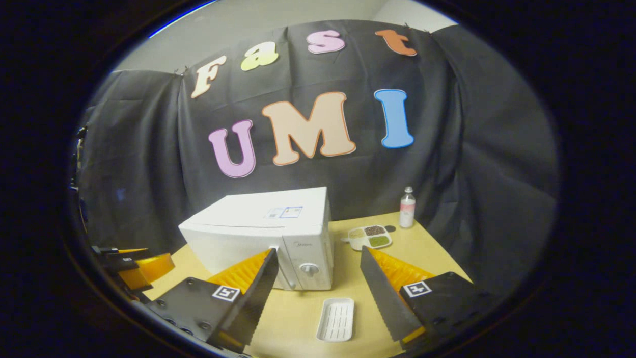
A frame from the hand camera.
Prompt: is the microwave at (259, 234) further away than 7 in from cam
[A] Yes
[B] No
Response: [A] Yes

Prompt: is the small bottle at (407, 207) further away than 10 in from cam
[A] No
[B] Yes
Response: [B] Yes

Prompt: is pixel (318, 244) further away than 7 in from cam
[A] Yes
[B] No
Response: [A] Yes

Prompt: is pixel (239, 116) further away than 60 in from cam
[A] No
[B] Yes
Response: [A] No

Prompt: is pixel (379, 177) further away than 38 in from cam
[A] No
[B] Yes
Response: [A] No

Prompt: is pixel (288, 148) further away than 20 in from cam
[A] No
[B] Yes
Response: [B] Yes

